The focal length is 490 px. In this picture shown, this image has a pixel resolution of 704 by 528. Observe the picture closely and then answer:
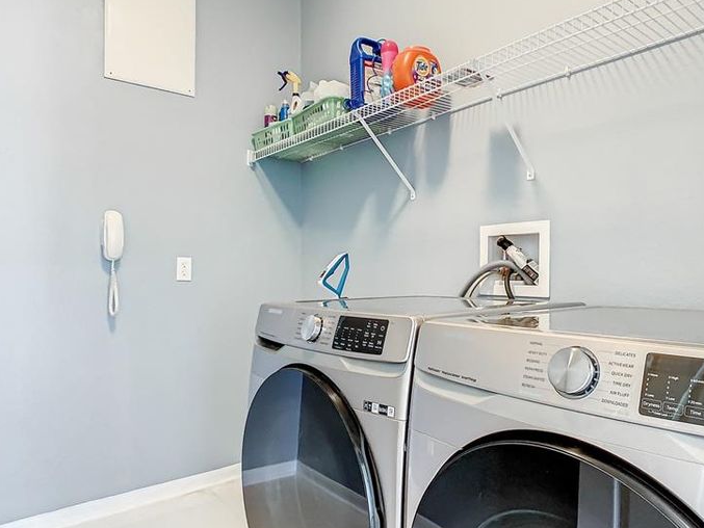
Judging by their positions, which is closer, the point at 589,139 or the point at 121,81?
the point at 589,139

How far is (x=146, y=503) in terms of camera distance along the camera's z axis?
2177 millimetres

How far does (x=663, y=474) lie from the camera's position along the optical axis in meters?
0.49

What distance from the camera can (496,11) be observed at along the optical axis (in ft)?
5.29

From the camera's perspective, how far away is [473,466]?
720 mm

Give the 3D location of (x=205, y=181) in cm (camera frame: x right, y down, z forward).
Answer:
(-67, -38, 240)

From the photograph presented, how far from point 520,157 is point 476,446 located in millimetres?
1075

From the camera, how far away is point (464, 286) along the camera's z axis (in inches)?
62.7

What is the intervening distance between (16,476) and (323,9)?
2.40 meters

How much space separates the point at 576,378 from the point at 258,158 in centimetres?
213

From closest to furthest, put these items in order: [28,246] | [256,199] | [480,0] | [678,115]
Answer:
[678,115] → [480,0] → [28,246] → [256,199]

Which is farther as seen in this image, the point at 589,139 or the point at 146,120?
the point at 146,120

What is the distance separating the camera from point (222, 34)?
8.11 ft

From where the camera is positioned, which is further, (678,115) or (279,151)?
(279,151)

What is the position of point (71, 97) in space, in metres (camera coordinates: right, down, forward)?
(-1.10, -0.65, 2.11)

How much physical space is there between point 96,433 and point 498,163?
193 centimetres

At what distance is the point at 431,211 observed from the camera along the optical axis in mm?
1843

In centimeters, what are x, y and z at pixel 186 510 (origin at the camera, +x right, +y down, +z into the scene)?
(-70, 105, 211)

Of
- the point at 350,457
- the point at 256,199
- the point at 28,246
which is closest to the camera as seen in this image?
the point at 350,457

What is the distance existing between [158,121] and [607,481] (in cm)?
226

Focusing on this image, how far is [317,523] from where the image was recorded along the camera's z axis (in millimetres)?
1085

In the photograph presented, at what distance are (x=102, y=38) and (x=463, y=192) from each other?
1614 millimetres

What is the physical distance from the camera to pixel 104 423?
7.02ft
